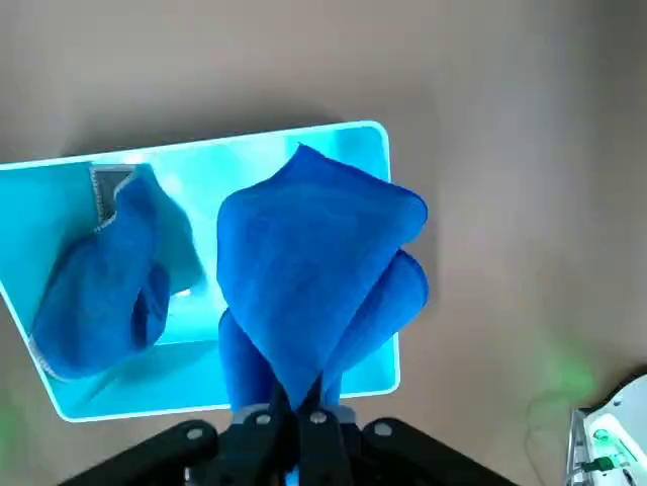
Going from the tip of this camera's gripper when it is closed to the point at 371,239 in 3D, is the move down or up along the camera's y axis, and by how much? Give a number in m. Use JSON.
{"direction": "up", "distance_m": 0.057}

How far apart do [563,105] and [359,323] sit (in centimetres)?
34.3

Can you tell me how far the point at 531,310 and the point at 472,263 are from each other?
3.78 inches

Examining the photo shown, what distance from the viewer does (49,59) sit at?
1.141 ft

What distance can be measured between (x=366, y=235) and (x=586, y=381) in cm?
48.3

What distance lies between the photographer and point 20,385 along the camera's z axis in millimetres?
478

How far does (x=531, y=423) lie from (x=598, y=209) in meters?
0.29

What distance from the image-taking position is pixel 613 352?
0.47 meters

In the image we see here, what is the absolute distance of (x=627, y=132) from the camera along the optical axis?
0.38 m

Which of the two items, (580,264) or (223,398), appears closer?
(223,398)

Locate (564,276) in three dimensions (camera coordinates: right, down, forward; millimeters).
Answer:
(266, 36, 431)

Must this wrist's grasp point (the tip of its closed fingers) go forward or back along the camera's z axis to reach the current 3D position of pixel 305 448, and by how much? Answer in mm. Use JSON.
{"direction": "back", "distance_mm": 64}

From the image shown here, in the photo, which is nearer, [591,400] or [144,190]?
[144,190]

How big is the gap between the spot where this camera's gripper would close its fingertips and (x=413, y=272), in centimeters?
6.3

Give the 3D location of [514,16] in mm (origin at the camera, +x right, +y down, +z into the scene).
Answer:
(165, -199, 339)

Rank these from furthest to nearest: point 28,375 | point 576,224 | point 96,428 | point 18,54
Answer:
point 96,428
point 28,375
point 576,224
point 18,54

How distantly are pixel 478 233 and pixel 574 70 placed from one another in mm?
171

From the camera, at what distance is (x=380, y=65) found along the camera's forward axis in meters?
0.35

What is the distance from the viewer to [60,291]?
0.35 metres

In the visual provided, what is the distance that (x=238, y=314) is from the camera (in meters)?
0.15

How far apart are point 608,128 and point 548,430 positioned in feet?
1.26

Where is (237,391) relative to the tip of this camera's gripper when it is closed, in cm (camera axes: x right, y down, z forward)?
(-2.7, 0.4, 0.2)

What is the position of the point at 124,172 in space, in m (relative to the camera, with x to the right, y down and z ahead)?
(-0.195, -0.070, 0.380)

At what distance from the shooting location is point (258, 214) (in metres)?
0.17

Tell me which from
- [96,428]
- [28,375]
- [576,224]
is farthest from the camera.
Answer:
[96,428]

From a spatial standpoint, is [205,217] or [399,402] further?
[399,402]

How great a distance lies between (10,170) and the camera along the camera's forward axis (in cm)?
31.8
